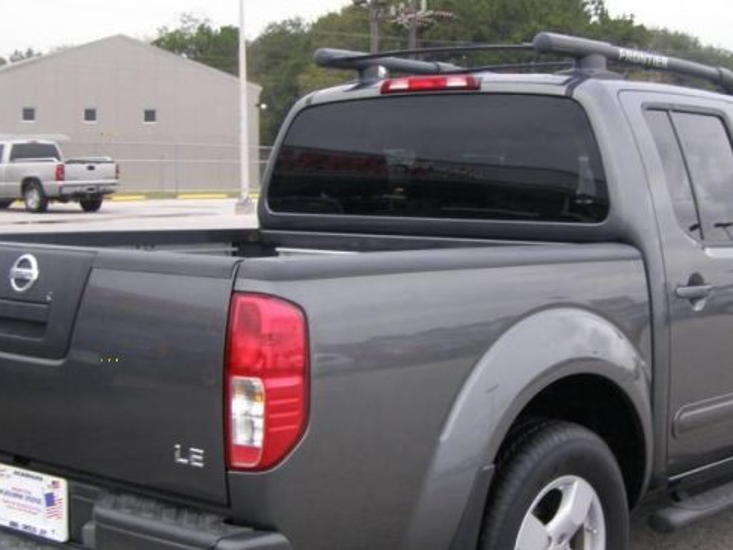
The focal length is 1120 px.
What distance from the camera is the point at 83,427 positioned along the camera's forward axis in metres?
2.98

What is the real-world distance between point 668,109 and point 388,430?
2.00m

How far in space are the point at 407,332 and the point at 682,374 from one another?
1.40 metres

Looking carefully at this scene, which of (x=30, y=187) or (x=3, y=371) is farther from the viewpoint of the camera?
(x=30, y=187)

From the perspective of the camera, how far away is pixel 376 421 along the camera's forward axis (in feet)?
9.22

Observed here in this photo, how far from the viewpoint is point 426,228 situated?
14.3 feet

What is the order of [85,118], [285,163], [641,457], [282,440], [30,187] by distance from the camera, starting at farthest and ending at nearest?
[85,118] → [30,187] → [285,163] → [641,457] → [282,440]

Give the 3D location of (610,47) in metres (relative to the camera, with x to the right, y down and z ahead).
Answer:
(0.91, -0.85, 4.15)

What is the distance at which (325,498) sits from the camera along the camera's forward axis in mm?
2747

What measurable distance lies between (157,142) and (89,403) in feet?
164

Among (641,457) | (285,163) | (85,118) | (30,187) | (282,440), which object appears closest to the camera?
(282,440)

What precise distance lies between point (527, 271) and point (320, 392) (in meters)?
0.87

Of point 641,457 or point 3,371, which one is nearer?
point 3,371

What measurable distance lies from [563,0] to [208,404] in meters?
70.3

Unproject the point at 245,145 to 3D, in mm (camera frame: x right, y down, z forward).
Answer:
(-3472, -3715, 32127)

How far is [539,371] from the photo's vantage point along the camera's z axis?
10.5 ft

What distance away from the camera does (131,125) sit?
171 feet

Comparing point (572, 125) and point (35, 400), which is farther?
point (572, 125)

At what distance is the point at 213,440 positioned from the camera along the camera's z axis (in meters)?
2.71

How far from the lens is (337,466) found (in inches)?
108

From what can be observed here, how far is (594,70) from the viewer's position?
4.14 metres

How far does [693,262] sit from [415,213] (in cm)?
110

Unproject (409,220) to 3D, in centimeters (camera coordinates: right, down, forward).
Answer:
(17, -21, 441)
